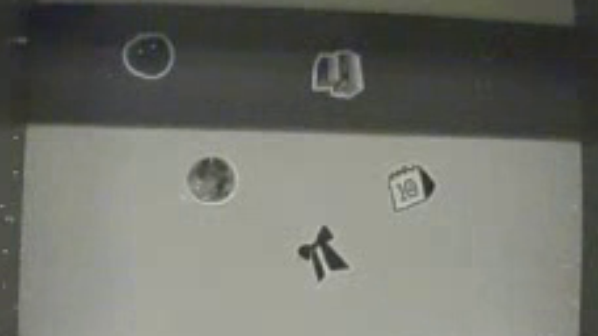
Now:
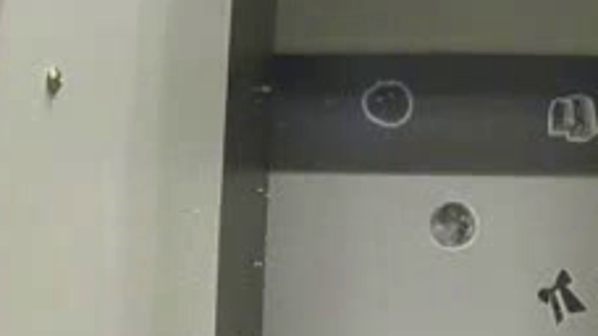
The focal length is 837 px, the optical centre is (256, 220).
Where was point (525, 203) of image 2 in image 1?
[287, 159]
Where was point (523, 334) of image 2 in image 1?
[281, 292]
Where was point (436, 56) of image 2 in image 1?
[197, 10]
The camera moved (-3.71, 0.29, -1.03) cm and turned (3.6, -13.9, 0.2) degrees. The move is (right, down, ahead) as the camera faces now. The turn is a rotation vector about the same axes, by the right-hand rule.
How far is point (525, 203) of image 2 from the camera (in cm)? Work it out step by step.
Same point in image 1: (287, 159)
Lens distortion: too large to triangulate
Estimated depth ≈ 66.0 cm
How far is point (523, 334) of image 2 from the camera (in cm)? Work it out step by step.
Same point in image 1: (281, 292)
Lens distortion: too large to triangulate
Estimated depth ≈ 65.7 cm
